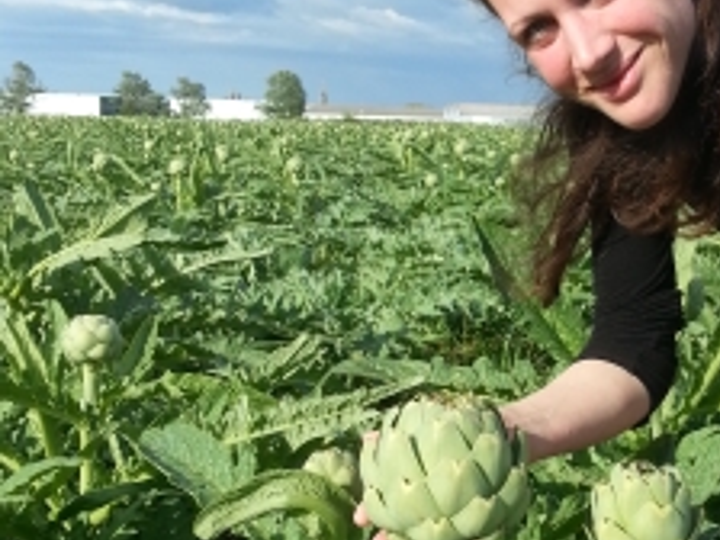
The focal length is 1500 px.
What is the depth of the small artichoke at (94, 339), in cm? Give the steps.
Edge pixels: (59, 340), (122, 340)
Actual size ≈ 8.7 cm
Size in the image = 122 − 59 = 63 px
Distance = focal length × actual size ÷ size in the image = 1500 × 8.7 ÷ 63 = 207.1 cm
